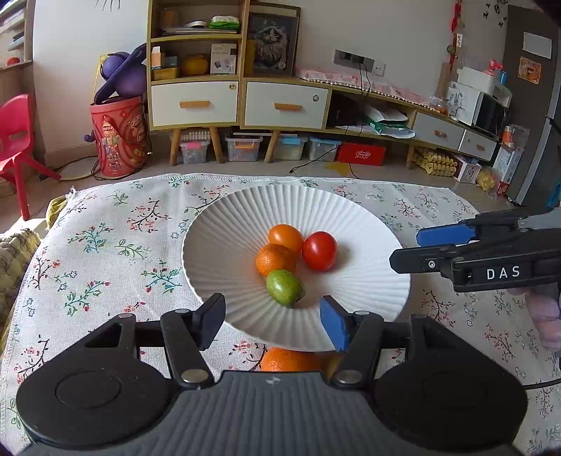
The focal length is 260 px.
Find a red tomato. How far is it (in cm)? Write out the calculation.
Pixel: (319, 250)
Endpoints: (319, 231), (319, 272)
Size in pixels = 272 - 231 = 41 px
True size ≈ 3.9 cm
Distance from the camera = focal length × true size / size in pixels = 260 × 3.9 / 41 = 24.7 cm
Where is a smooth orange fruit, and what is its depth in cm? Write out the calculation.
Pixel: (285, 236)
Endpoints: (270, 229), (302, 245)
Size in pixels = √((302 - 270)² + (245 - 229)²) = 36 px
True size ≈ 3.6 cm
Distance from the camera = focal length × true size / size in pixels = 260 × 3.6 / 36 = 26.0 cm
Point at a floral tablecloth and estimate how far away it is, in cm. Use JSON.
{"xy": [105, 245], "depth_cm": 24.9}
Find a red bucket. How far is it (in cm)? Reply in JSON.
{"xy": [119, 135], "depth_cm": 90.4}
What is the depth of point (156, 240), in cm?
26.9
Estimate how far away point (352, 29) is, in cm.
100.8
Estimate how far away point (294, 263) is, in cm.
23.8
